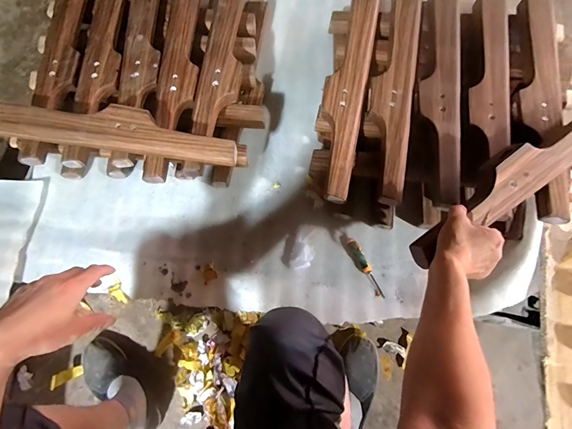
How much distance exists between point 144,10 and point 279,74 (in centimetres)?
35.6

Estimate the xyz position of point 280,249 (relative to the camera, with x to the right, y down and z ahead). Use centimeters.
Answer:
(-1.5, 7.8, 72.0)

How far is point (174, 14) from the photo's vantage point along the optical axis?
763 mm

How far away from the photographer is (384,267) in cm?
71.8

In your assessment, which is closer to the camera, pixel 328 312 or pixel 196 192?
pixel 328 312

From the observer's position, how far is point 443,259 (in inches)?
19.17

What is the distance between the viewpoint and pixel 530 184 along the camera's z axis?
586 millimetres

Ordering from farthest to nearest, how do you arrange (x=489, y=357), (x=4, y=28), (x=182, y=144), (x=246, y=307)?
(x=4, y=28) → (x=489, y=357) → (x=246, y=307) → (x=182, y=144)

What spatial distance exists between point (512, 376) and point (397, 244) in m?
0.453

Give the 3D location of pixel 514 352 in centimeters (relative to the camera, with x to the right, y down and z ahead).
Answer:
(55.5, 33.9, 82.4)

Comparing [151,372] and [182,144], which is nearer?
[182,144]

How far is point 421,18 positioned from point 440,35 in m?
0.103

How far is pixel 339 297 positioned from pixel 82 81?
742 millimetres

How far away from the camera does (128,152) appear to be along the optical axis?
64.3 cm

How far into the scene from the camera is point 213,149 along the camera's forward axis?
61.5cm

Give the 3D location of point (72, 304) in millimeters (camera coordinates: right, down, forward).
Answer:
(-252, 106, 365)

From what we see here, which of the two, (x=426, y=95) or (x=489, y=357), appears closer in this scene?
(x=426, y=95)

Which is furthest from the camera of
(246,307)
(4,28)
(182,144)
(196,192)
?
(4,28)

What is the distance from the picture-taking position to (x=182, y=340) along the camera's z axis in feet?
2.617

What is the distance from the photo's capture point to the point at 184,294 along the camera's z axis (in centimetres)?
68.8

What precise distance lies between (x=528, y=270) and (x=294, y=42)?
0.775 meters

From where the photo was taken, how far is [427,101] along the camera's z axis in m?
0.701

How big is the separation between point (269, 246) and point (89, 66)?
1.913 feet
